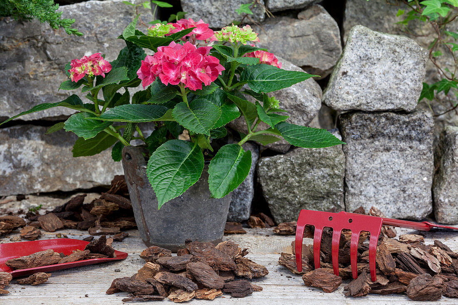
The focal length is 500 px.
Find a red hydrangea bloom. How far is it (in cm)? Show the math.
Location: (181, 66)
Endpoints: (138, 68), (222, 66)
Span in the image = √((222 - 138)² + (68 - 66)²) = 84 px
Real span ≈ 10.9 cm
Depth = focal length · real span / span in the image = 500 · 10.9 / 84 = 64.9 cm
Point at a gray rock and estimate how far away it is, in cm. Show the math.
Location: (389, 162)
Endpoints: (376, 113), (403, 218)
Span in the image = √((403 - 376)² + (218 - 113)²) = 108 px
Real span ≈ 19.4 cm
Depth = focal length · real span / span in the image = 500 · 19.4 / 108 = 89.8 cm
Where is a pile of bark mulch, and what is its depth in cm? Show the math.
Location: (191, 274)
Endpoints: (111, 283), (264, 267)
Span in the image = √((264 - 111)² + (283 - 267)²) = 154 px
Real span ≈ 19.4 cm
Depth = focal length · real span / span in the image = 500 · 19.4 / 154 = 63.0 cm
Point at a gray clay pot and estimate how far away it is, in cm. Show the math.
Location: (174, 211)
Endpoints: (124, 172), (222, 236)
Span in the image = √((222 - 124)² + (236 - 172)²) = 117 px
Real span ≈ 17.3 cm
Depth = focal length · real span / span in the image = 500 · 17.3 / 117 = 73.9 cm
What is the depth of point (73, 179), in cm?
99.3
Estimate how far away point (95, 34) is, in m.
0.957
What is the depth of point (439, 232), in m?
0.849
